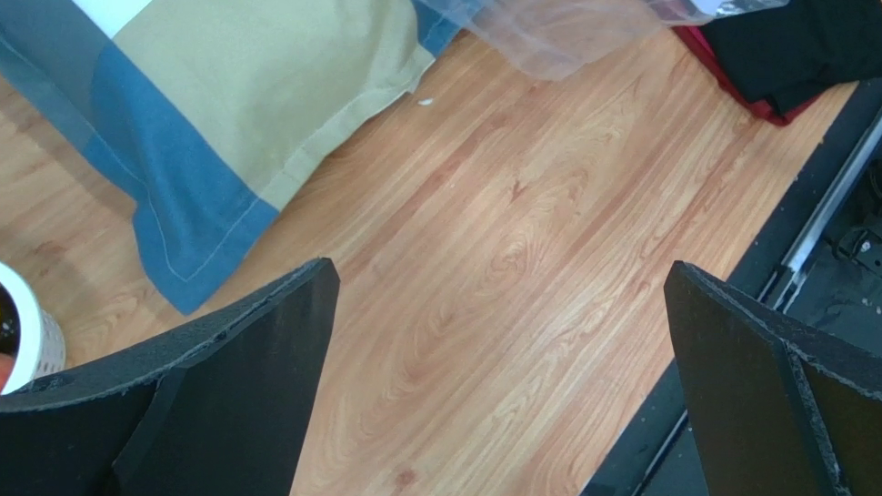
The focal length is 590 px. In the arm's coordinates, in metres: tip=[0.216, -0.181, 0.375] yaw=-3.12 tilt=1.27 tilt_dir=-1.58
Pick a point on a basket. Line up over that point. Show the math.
Basket: pixel (31, 312)
Going straight down, the gripper lands at: (462, 393)
Gap right in the image ≈ -0.292 m
Gap up in the image ≈ 0.038 m
Image right, in the arm's axes = (cos(yaw), sin(yaw)) = (cos(-3.12), sin(-3.12)) = (-1.000, -0.022)
Image up, in the arm's axes = (-sin(yaw), cos(yaw)) = (0.022, -1.000)
Move = gap right * image right + gap up * image up = -0.292 * (-1.000, -0.022) + 0.038 * (0.022, -1.000) = (0.293, -0.032) m
Target = tip + move = (0.216, -0.181) + (0.293, -0.032) = (0.509, -0.213) m
Distance to move = sqrt(0.293^2 + (-0.032)^2) = 0.295 m
Lined up already (within 0.02 m)? 0.295 >= 0.02, so no
